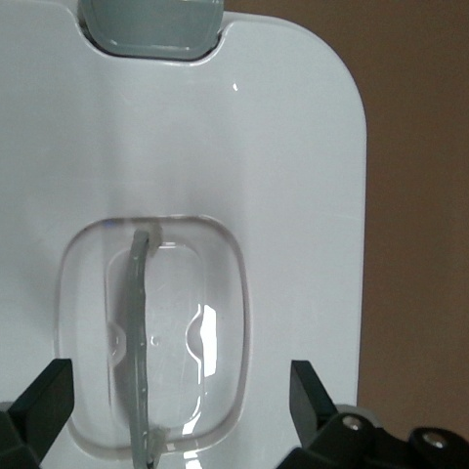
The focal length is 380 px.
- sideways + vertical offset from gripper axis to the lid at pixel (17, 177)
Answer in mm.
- Move the gripper 75 millimeters left and 89 millimeters up.
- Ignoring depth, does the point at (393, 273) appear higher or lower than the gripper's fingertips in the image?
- In the image, the point at (393, 273) appears higher than the gripper's fingertips.
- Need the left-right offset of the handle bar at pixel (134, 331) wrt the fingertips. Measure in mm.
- It's 27 millimeters left.
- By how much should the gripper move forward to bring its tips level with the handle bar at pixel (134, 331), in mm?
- I'd say 34 millimeters.
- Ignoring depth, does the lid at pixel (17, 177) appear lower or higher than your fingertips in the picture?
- The lid at pixel (17, 177) is higher in the picture.
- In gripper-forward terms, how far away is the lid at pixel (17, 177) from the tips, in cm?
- Roughly 1.5 centimeters ahead of the tips.
